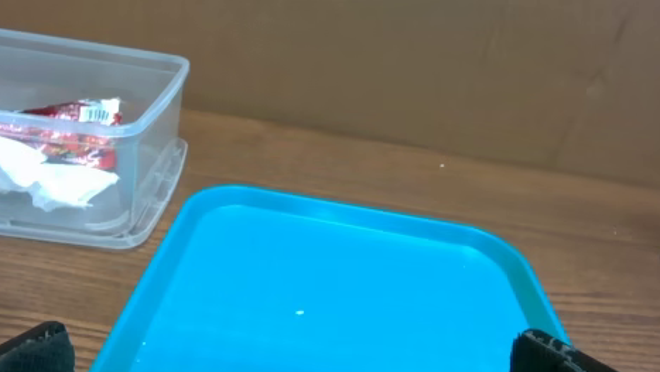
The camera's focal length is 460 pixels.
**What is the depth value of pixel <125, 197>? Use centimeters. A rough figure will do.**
34 centimeters

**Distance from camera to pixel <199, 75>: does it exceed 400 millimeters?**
yes

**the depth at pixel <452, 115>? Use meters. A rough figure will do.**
0.60 meters

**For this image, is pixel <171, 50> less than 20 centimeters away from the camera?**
no

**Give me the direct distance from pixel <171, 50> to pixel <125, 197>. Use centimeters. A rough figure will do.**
29 centimeters

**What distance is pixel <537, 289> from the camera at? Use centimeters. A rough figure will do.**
38 centimeters

